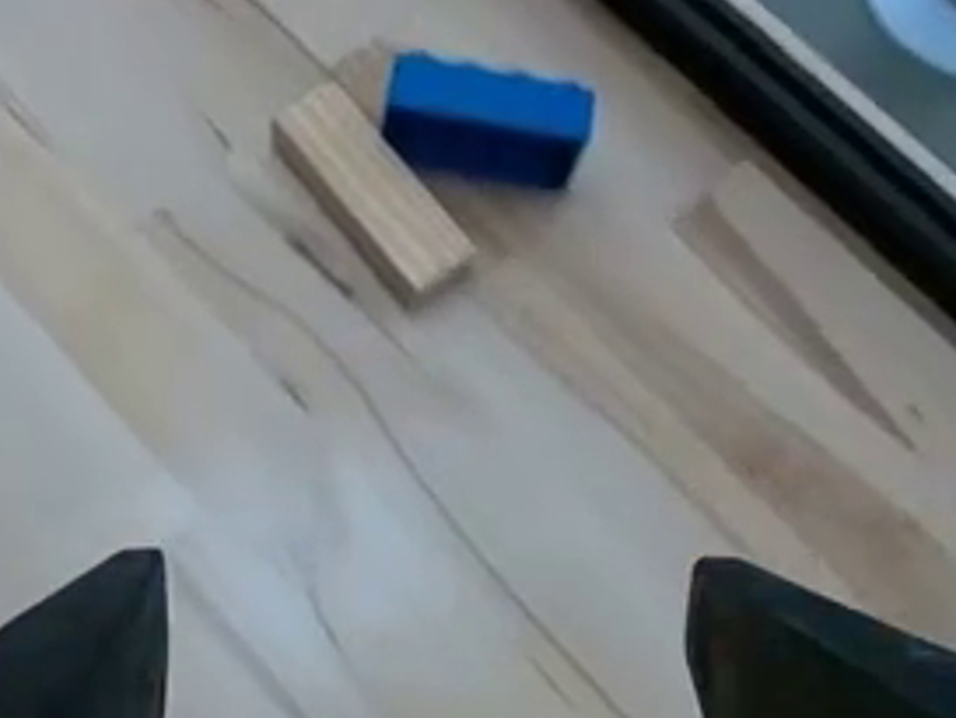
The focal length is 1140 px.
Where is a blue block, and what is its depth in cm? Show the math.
Pixel: (499, 124)
Edges: (385, 104), (585, 142)
Size in pixels = sqrt((585 - 385)^2 + (142 - 104)^2) = 204 px
True size ≈ 6.2 cm
Depth = focal length * true size / size in pixels = 1140 * 6.2 / 204 = 34.6 cm
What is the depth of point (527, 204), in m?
0.374
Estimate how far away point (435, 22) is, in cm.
39.7
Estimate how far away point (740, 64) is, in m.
0.377
